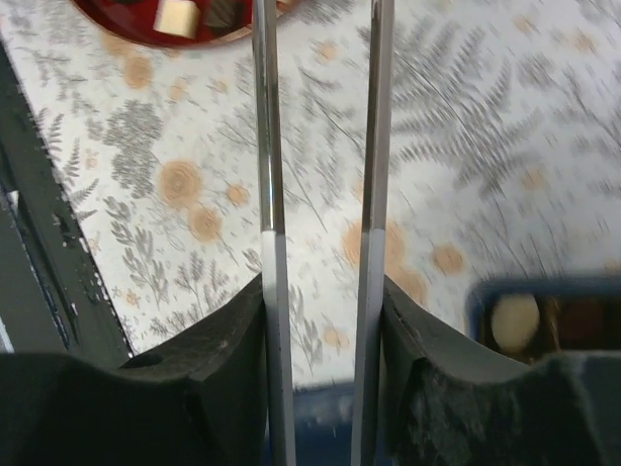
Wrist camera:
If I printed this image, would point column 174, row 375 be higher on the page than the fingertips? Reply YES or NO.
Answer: NO
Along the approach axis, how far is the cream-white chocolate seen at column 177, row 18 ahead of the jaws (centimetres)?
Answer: around 26.6cm
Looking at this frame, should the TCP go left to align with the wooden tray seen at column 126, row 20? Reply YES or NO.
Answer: YES
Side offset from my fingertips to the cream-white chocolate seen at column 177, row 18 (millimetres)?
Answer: left: 117mm
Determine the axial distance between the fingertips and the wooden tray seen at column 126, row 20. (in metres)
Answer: around 0.292m
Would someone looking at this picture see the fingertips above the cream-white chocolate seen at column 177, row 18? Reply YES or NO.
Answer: NO
